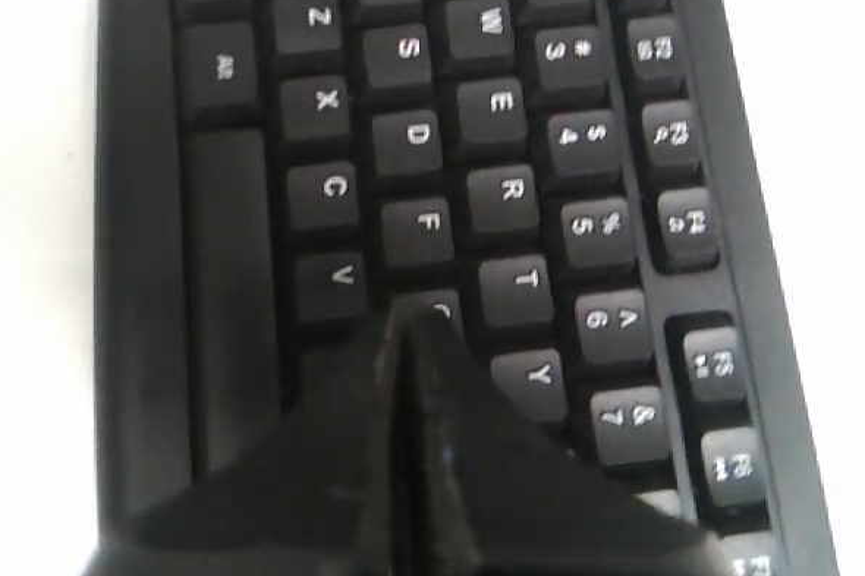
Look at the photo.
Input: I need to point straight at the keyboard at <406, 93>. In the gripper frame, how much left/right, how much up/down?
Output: Right: 0.2 centimeters, then up: 4.0 centimeters
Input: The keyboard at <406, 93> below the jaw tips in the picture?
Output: No
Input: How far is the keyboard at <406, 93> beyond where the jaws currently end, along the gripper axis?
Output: 5.5 centimeters
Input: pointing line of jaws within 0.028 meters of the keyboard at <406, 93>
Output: No
